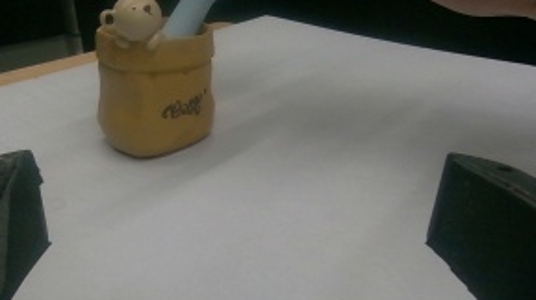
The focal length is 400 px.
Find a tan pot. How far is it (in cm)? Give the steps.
Location: (154, 113)
Edges: (100, 93), (211, 90)
Apparent span = √((211 − 100)² + (93 − 90)²) = 111 px
True span ≈ 10.5 cm
Distance from the camera = focal length × true span ÷ apparent span = 400 × 10.5 ÷ 111 = 37.8 cm
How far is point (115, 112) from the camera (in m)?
0.37
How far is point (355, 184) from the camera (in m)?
0.35
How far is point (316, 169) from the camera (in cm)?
36.5
